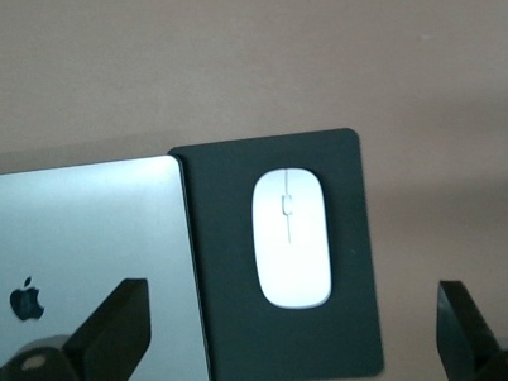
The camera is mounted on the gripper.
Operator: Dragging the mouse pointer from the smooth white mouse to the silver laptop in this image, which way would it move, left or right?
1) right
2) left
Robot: 2)
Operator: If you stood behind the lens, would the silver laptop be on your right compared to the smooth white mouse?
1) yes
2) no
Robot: 2)
